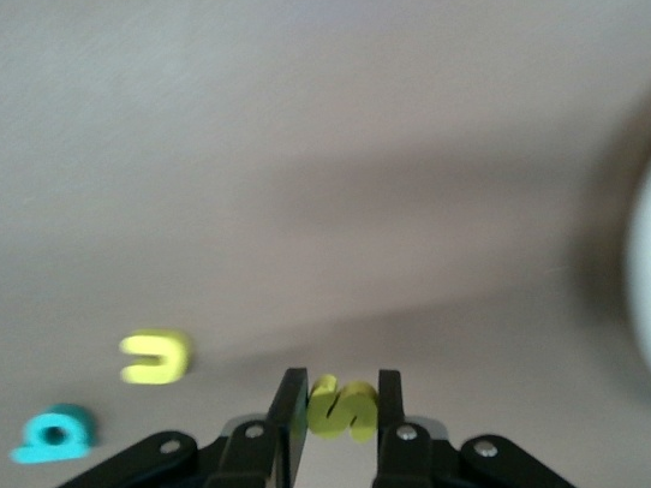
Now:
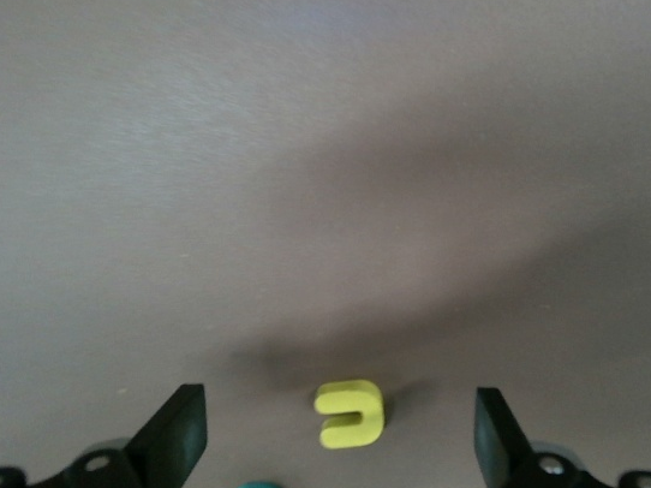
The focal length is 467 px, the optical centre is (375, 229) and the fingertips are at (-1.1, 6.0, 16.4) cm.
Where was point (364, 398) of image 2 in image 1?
[171, 345]
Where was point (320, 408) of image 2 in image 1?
[129, 347]
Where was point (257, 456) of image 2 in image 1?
[72, 381]
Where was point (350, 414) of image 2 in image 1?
[155, 356]
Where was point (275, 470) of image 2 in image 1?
[86, 395]
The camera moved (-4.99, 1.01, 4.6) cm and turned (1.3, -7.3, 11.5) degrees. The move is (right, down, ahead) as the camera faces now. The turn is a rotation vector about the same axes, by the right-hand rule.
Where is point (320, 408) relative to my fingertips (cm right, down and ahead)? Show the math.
In image 1: (129, 347)
Lens distortion: small
Without the rotation = (129, 347) rotated by (-1.3, 7.3, -11.5) degrees = (226, 391)
Shift in x = 226 - 320 = -94 px
Pixels from centre = 226 - 375 = -149 px
Depth = (focal length * move right - pixels from centre * move ahead) / shift = (467 * (-4.99) - (-149) * 4.6) / (-94) = (-2330.33 - (-685.4)) / (-94) = -1644.93 / (-94) = 17.5 cm
Right of the camera = (x - centre x) * depth / focal length = (320 - 375) * 17.5 / 467 = -2.1 cm
Down from the camera = (y - centre y) * depth / focal length = (408 - 229) * 17.5 / 467 = 6.7 cm
From the fingertips = (right, down, depth) - fingertips = (-2.1, 6.7, 17.5) - (-1.1, 6.0, 16.4) = (-1.0, 0.7, 1.1) cm
Would closing now pinch that exact spot? maybe
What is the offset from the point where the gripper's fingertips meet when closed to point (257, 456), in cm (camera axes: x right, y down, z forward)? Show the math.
In image 1: (72, 381)
Lens distortion: small
Without the rotation = (72, 381) rotated by (-1.3, 7.3, -11.5) degrees = (182, 431)
Shift in x = 182 - 257 = -75 px
Pixels from centre = 182 - 375 = -193 px
Depth = (focal length * move right - pixels from centre * move ahead) / shift = (467 * (-4.99) - (-193) * 4.6) / (-75) = (-2330.33 - (-887.8)) / (-75) = -1442.53 / (-75) = 19.2 cm
Right of the camera = (x - centre x) * depth / focal length = (257 - 375) * 19.2 / 467 = -4.9 cm
Down from the camera = (y - centre y) * depth / focal length = (456 - 229) * 19.2 / 467 = 9.3 cm
From the fingertips = (right, down, depth) - fingertips = (-4.9, 9.3, 19.2) - (-1.1, 6.0, 16.4) = (-3.8, 3.3, 2.8) cm
Would closing now pinch that exact spot? no
